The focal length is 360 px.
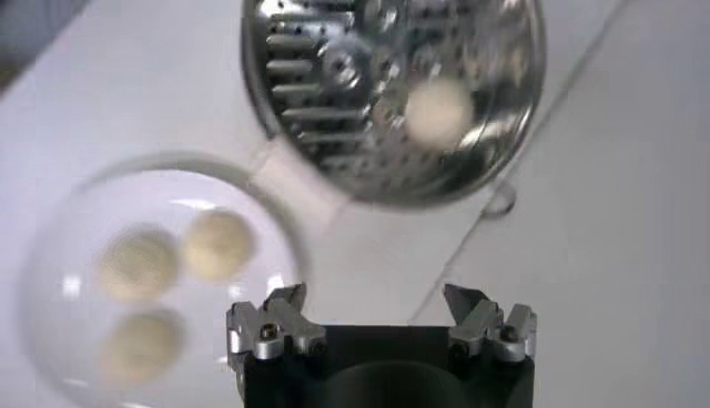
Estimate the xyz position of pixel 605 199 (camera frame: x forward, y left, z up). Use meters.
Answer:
(0.675, -0.461, 0.012)

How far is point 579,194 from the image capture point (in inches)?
25.84

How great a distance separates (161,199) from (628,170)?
2.599 feet

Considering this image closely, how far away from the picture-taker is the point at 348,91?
37.7 centimetres

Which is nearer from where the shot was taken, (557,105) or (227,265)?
(227,265)

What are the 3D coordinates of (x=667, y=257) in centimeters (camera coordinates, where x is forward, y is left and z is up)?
(74.0, -63.3, -10.7)

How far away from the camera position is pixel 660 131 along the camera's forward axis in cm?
70.3

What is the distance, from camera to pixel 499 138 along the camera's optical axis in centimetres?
36.7

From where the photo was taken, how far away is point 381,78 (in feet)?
1.260

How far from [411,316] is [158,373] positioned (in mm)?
361

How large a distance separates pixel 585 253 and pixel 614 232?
0.261 ft

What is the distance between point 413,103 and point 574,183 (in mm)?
422

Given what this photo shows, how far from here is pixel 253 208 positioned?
0.467 meters

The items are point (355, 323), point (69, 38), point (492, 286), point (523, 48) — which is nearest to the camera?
point (523, 48)

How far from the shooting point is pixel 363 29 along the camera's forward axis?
1.221 ft

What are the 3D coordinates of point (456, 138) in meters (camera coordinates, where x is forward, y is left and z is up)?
(0.401, -0.107, 0.075)

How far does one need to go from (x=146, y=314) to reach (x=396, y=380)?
0.433 m

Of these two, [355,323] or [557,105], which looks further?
[557,105]

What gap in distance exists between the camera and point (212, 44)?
0.461 meters

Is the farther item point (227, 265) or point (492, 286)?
point (492, 286)

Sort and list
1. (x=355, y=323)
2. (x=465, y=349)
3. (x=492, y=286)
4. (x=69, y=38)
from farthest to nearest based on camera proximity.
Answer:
1. (x=492, y=286)
2. (x=355, y=323)
3. (x=69, y=38)
4. (x=465, y=349)

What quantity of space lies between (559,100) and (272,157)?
50.3 cm

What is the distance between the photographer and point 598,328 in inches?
27.55
